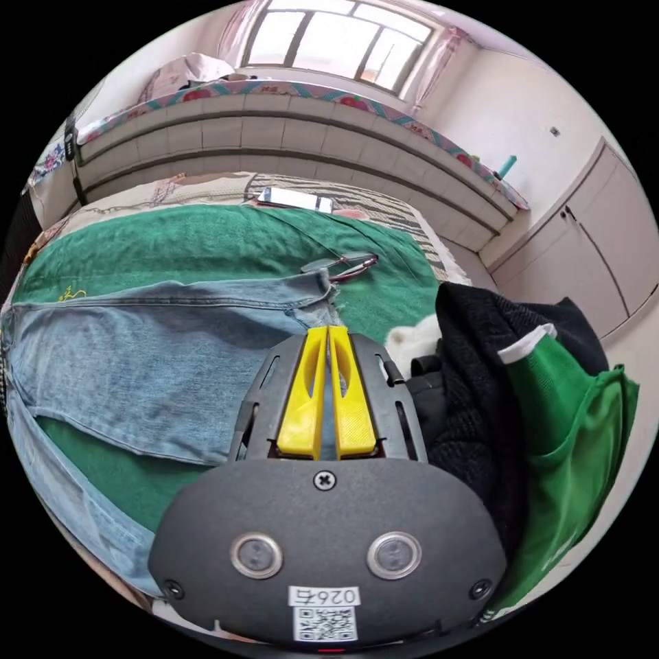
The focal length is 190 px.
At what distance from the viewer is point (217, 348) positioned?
24.6 centimetres

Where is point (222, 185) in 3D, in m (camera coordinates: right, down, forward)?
(-0.331, -0.452, 0.424)

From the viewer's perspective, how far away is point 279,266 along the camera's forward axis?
0.35 meters

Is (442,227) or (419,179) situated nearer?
(419,179)

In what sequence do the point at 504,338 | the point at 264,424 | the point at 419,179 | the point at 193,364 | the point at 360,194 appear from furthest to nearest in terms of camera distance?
1. the point at 419,179
2. the point at 360,194
3. the point at 193,364
4. the point at 504,338
5. the point at 264,424

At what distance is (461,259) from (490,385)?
1927 mm

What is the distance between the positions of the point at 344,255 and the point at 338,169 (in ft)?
3.65

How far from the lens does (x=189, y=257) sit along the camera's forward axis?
295 millimetres

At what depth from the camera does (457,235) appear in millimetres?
1527

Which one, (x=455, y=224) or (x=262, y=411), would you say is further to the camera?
(x=455, y=224)

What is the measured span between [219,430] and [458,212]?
208.1 centimetres

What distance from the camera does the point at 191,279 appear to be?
0.29 metres

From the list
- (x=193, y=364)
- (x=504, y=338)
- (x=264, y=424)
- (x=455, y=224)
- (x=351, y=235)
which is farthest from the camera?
(x=455, y=224)

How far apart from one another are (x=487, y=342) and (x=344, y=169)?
1.40 metres

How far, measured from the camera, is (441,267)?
494 millimetres

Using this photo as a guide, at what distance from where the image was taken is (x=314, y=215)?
1.328 ft

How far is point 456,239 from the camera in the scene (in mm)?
1573

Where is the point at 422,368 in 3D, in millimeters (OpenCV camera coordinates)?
(110, 40, 215)

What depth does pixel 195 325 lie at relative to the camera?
0.806 ft

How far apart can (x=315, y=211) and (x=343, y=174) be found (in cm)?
100.1

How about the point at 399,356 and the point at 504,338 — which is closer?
the point at 504,338

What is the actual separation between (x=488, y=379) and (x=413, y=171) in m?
1.56

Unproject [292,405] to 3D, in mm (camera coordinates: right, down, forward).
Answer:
(-15, 28, 72)
